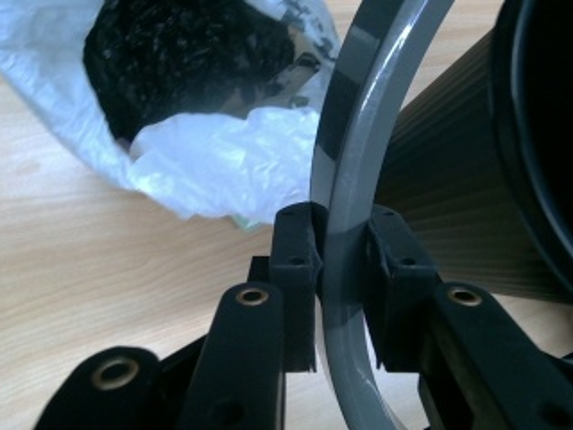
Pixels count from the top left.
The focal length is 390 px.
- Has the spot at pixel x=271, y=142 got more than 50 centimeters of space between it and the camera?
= No
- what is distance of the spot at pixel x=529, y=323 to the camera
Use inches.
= 19.6
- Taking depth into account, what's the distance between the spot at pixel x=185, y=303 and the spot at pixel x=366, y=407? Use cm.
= 32.2
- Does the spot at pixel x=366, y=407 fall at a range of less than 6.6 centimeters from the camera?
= No
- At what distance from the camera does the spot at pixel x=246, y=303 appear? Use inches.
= 2.8
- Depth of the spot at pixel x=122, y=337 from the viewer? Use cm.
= 37.3
